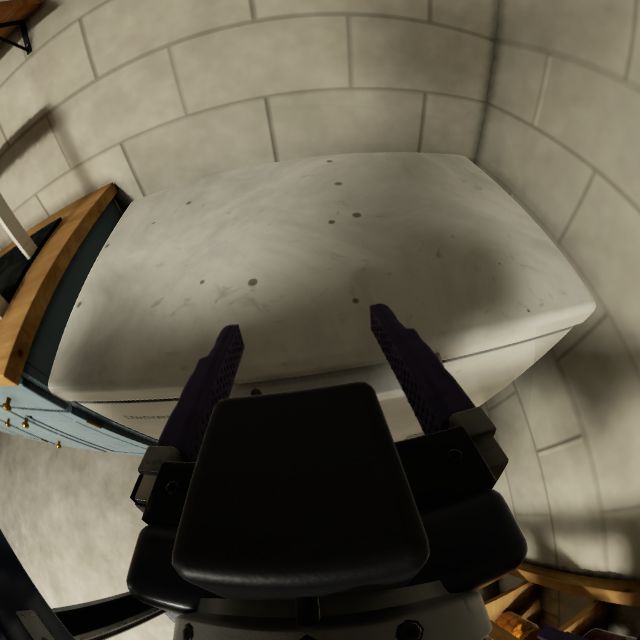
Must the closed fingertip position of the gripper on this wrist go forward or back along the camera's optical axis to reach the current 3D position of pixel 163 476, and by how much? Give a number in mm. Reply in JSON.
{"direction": "back", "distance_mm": 114}

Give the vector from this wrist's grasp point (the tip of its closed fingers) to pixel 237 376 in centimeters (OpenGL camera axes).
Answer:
(-7.7, -5.5, -10.6)

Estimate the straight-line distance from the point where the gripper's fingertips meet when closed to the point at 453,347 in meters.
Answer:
0.20

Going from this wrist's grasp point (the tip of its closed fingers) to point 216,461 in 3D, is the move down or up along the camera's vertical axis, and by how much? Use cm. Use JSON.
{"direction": "down", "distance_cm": 1.7}

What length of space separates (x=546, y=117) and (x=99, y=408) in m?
1.05

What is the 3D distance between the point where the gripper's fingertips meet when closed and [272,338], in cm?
13.1

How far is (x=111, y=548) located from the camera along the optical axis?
685mm

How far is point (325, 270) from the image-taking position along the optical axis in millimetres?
343

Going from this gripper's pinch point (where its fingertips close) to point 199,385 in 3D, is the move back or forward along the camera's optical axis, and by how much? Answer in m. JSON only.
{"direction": "back", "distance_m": 0.062}

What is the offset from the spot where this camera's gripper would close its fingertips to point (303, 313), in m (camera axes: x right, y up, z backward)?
(-0.010, 0.011, -0.139)

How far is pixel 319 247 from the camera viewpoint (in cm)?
36.9

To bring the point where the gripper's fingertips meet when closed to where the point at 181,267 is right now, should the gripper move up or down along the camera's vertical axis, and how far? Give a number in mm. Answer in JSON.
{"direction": "up", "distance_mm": 83}

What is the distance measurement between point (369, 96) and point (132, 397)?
2.551 feet

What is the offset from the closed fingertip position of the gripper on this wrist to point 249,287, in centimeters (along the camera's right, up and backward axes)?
(-8.0, 4.5, -16.8)

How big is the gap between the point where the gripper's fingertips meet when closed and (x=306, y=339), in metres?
0.12

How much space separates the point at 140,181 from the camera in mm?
589

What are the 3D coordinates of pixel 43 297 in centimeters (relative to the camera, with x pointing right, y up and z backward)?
(-53.6, 4.4, -33.8)

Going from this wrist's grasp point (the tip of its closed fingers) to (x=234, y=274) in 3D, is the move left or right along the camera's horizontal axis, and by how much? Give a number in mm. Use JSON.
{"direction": "left", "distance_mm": 105}

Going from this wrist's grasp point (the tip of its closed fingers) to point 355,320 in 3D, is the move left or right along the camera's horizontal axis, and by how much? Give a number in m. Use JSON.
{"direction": "right", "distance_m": 0.048}

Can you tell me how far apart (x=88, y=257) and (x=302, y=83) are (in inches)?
26.17
